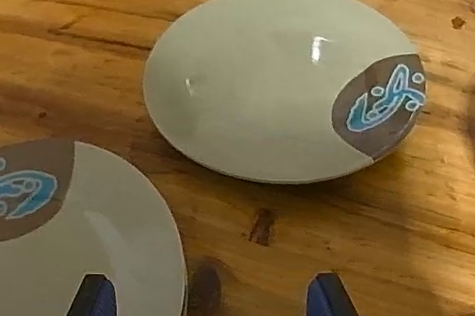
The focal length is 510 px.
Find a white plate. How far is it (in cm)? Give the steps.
Pixel: (274, 85)
Edge pixels: (144, 84), (426, 84)
Apparent span = 426 - 144 = 282 px
Real span ~ 14.8 cm
Depth = focal length * real span / apparent span = 510 * 14.8 / 282 = 26.8 cm
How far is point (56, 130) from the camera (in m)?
0.278
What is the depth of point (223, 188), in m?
0.242
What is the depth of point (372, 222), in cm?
22.1
